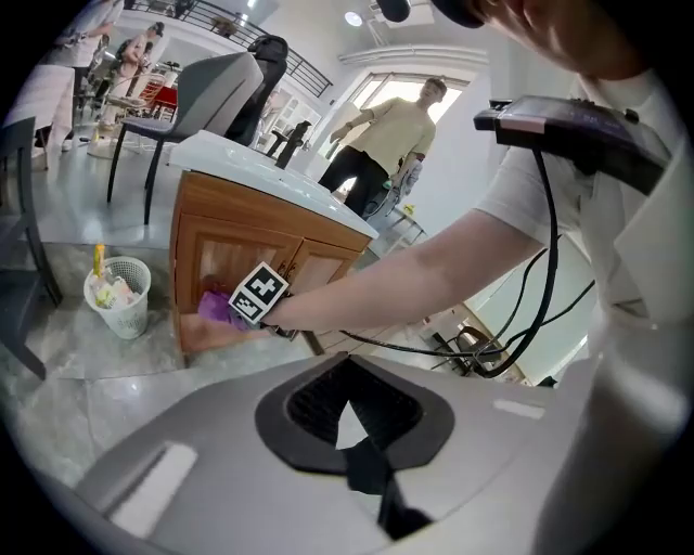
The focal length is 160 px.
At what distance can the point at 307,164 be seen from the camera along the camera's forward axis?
9.118 ft

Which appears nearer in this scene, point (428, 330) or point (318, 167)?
point (428, 330)

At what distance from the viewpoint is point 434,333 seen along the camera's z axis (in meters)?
2.41

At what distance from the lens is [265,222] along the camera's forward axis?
0.33 metres

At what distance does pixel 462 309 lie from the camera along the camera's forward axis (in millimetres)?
1566

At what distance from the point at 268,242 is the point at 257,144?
3.993 feet

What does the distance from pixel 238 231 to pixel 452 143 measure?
3.59 meters

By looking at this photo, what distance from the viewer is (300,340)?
40.90 inches

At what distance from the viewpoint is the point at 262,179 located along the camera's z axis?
263 millimetres

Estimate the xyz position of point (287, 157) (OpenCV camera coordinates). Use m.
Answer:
(-0.231, -0.452, 0.528)

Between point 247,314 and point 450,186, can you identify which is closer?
point 247,314

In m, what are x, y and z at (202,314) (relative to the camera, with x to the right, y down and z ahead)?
(-0.368, 0.101, 0.327)

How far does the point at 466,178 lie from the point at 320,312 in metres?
3.19

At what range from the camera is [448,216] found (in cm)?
233.0

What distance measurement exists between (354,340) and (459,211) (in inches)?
99.27

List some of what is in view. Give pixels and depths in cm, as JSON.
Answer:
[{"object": "cloth", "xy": [215, 307], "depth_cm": 33.6}, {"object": "cabinet", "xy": [222, 232], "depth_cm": 27.9}]

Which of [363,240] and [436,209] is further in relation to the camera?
[436,209]

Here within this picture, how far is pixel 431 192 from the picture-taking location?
2.45 metres
